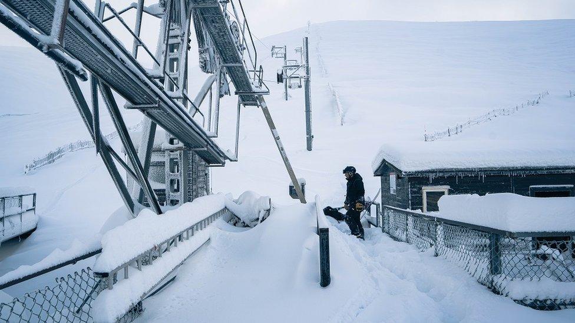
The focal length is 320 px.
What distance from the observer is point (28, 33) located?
2.19 meters

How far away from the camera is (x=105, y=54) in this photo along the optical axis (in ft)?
10.8

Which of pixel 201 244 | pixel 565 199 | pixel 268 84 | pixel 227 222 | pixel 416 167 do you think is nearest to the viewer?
pixel 565 199

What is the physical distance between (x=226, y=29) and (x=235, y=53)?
0.87 m

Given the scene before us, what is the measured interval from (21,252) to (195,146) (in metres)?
5.12

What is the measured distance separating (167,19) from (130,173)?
2.53 metres

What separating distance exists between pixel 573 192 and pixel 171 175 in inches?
462

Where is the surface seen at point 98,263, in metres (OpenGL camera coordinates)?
(-1.54, -0.84, -2.59)

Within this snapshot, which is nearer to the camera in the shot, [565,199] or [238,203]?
[565,199]

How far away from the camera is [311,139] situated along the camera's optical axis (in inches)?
885

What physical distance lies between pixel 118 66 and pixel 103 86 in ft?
2.67

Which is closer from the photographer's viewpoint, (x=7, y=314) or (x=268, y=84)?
(x=7, y=314)

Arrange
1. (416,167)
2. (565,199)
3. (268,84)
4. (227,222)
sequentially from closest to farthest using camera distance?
1. (565,199)
2. (227,222)
3. (416,167)
4. (268,84)

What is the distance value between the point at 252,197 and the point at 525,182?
340 inches

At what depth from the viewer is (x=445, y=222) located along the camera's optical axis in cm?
505

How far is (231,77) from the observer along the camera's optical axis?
888 cm

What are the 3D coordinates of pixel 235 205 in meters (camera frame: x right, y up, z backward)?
(-1.19, -1.01, -7.28)

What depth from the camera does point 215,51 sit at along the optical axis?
25.7ft

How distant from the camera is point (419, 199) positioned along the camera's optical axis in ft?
32.5

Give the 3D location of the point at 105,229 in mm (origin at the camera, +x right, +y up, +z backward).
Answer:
(-3298, -1230, -5766)

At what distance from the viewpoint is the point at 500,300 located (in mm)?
3512

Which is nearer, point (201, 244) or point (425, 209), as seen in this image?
point (201, 244)

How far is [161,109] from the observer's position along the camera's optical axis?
187 inches
